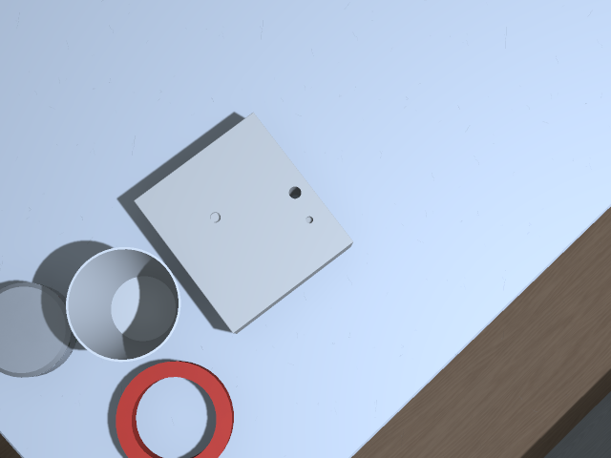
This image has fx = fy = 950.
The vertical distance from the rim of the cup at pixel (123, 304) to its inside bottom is 0.099 m.
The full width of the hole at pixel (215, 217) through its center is 0.009 m.
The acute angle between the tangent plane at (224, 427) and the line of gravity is 89°.
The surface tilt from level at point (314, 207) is 0°.
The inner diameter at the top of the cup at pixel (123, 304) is 0.091 m.
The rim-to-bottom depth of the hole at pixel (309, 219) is 0.005 m.
